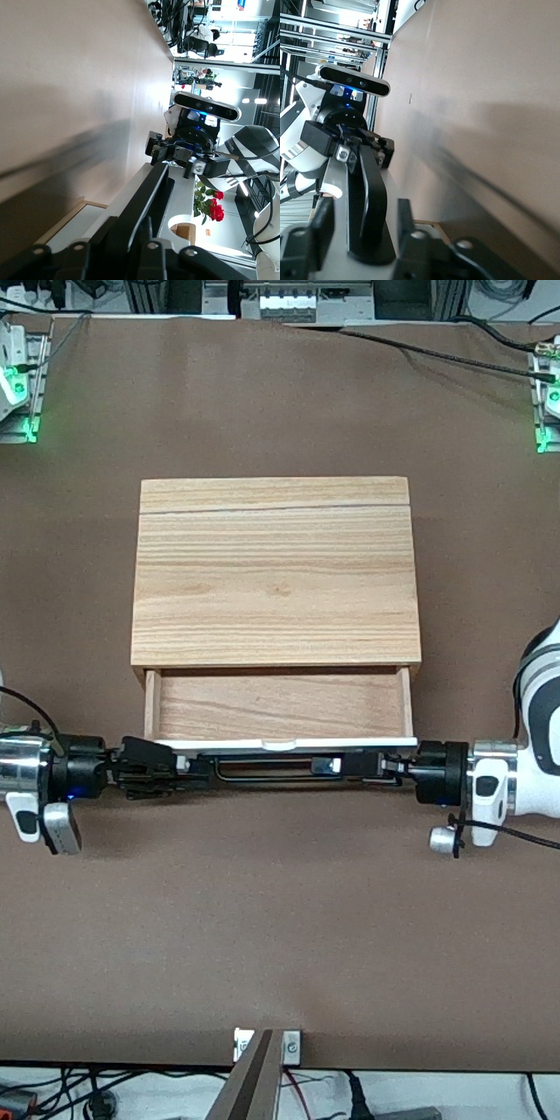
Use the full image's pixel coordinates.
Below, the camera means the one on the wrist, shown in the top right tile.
- Sideways and up-down adjustment to point the claw at the bar at (368, 190)?
- 1 mm to the right and 12 mm up should do it.
- How far forward until the jaws are level with the bar at (368, 190)?
- 7 mm from the fingertips.
